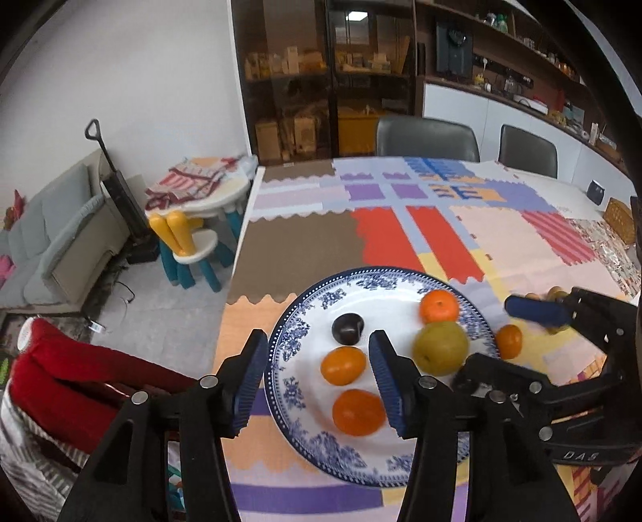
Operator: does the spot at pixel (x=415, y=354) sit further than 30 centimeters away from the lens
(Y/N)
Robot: N
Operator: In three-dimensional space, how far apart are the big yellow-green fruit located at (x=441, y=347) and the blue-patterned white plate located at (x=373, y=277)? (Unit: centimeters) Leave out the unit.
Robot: 11.7
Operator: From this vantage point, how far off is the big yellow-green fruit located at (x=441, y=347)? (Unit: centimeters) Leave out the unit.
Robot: 16.2
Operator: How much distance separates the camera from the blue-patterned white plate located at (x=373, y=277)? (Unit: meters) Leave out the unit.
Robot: 0.262
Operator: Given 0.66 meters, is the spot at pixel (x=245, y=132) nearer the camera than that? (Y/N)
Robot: N
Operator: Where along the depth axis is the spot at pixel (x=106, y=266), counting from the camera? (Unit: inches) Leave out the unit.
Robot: 57.5
